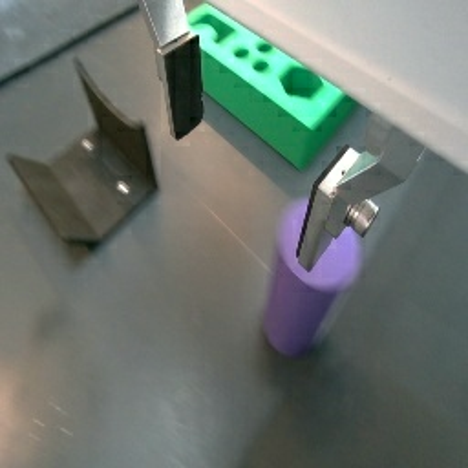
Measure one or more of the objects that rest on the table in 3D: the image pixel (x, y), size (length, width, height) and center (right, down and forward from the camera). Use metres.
- black metal bracket: [85, 192], [0.118, 0.103, 0.060], [-0.163, -0.055, 0.302] m

